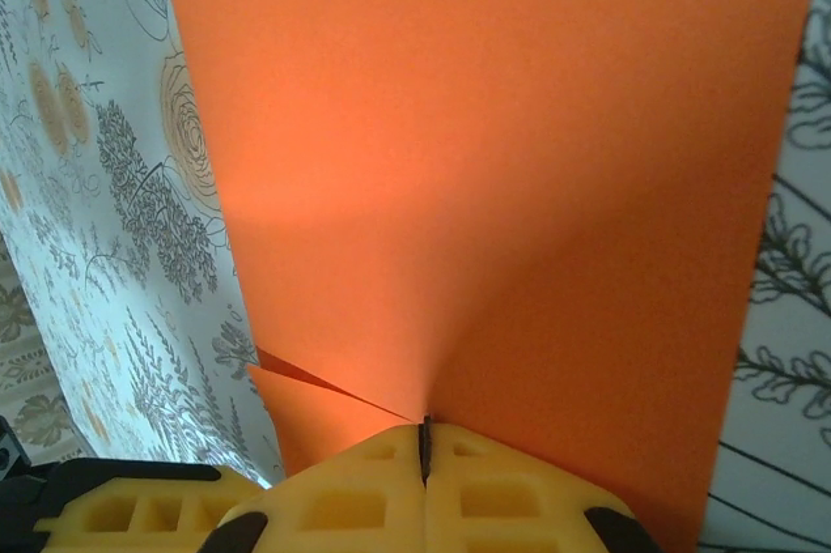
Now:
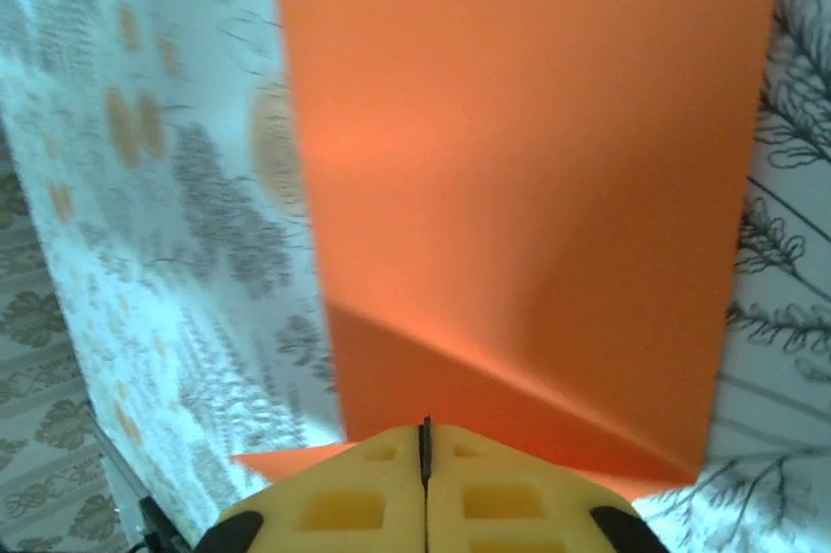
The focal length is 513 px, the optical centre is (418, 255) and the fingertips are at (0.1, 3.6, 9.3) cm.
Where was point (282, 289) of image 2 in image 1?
[211, 293]
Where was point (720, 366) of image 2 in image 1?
[721, 419]
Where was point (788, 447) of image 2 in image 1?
[809, 545]
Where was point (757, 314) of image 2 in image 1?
[765, 362]
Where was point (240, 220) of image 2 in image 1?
[165, 214]
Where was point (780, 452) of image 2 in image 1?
[798, 550]
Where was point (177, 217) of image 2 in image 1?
[109, 209]
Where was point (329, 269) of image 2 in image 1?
[255, 287]
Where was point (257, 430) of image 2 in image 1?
[204, 443]
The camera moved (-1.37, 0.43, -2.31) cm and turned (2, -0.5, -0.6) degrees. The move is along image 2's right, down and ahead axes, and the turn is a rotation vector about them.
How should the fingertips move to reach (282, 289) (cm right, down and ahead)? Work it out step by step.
In image 1: (211, 293)
Lens distortion: small
Without the rotation = (211, 293) rotated by (-2, 0.5, 0.6) degrees = (215, 309)
Disparity in x = 215 - 282 = -67 px
Pixels from centre = 215 - 418 = -203 px
Depth = (focal length × move right - pixels from centre × move ahead) / disparity = (513 × (-1.37) - (-203) × (-2.31)) / (-67) = (-702.81 - 468.93) / (-67) = -1171.74 / (-67) = 17.5 cm
Right of the camera = (x - centre x) × depth / focal length = (282 - 418) × 17.5 / 513 = -4.6 cm
Down from the camera = (y - centre y) × depth / focal length = (289 - 255) × 17.5 / 513 = 1.2 cm
Offset = (right, down, depth) - fingertips = (-4.6, 1.2, 17.5) - (0.1, 3.6, 9.3) = (-4.7, -2.4, 8.2) cm
Between the fingers? no
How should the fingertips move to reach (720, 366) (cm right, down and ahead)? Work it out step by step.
In image 1: (721, 419)
Lens distortion: small
Without the rotation = (721, 419) rotated by (-2, 0.5, 0.6) degrees = (729, 443)
Disparity in y = 443 - 366 = 77 px
Pixels from centre = 443 - 255 = 188 px
Depth = (focal length × move down - pixels from centre × move ahead) / disparity = (513 × 0.43 - 188 × (-2.31)) / 77 = (220.59 - (-434.28)) / 77 = 654.87 / 77 = 8.5 cm
Right of the camera = (x - centre x) × depth / focal length = (720 - 418) × 8.5 / 513 = 5.0 cm
Down from the camera = (y - centre y) × depth / focal length = (366 - 255) × 8.5 / 513 = 1.8 cm
Offset = (right, down, depth) - fingertips = (5.0, 1.8, 8.5) - (0.1, 3.6, 9.3) = (4.9, -1.8, -0.8) cm
Between the fingers? no
